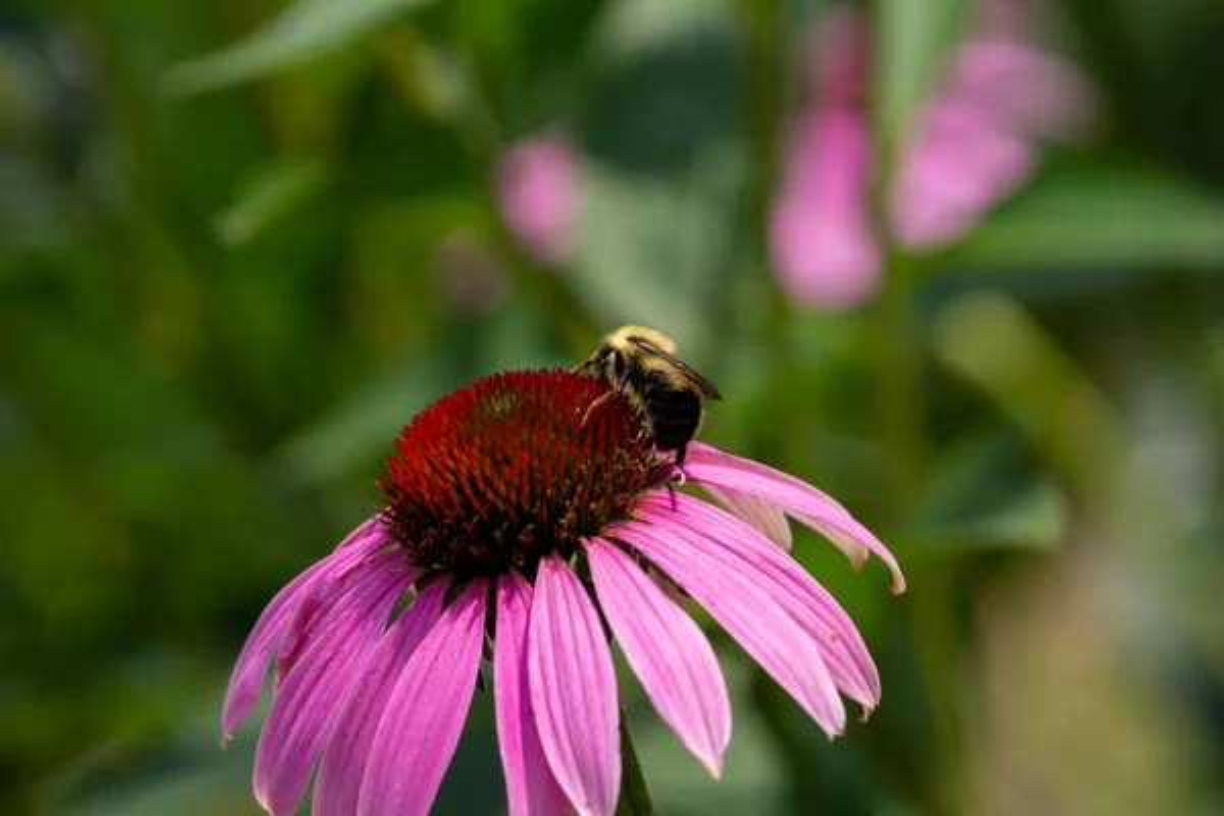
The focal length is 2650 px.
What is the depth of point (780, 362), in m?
0.422
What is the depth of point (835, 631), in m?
0.288
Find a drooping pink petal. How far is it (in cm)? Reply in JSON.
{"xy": [780, 588], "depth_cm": 28.8}
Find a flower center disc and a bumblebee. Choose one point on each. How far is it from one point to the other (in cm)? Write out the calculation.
Flower center disc: pixel (515, 472), depth: about 30.9 cm
Bumblebee: pixel (651, 384), depth: about 31.1 cm
Difference across the image: about 1.9 cm
Depth difference = 31.1 - 30.9 = 0.2 cm
Distance = sqrt(difference across the image^2 + depth difference^2) = sqrt(1.9^2 + 0.2^2) = 1.9 cm
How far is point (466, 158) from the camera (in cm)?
44.9
